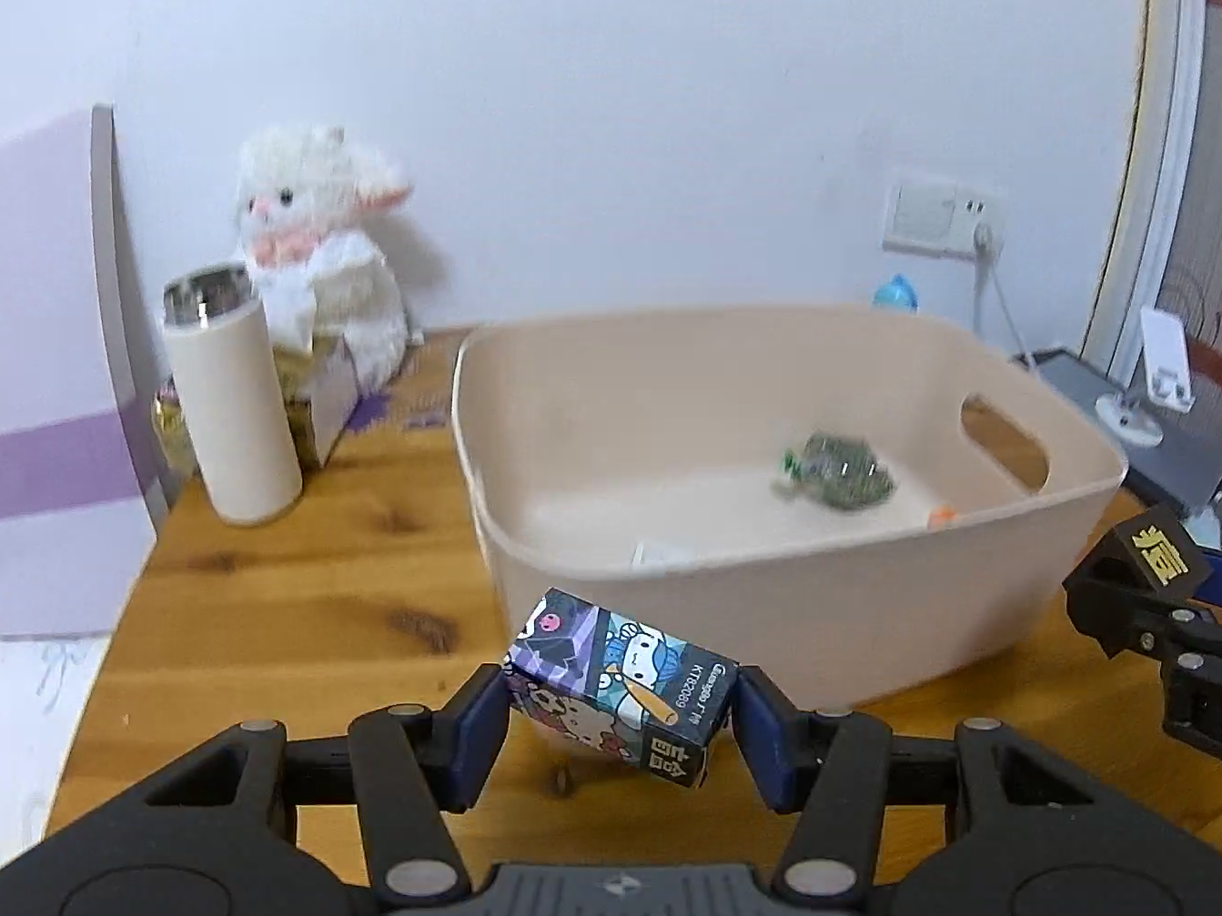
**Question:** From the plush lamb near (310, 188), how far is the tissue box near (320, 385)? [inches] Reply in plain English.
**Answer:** Roughly 6.3 in.

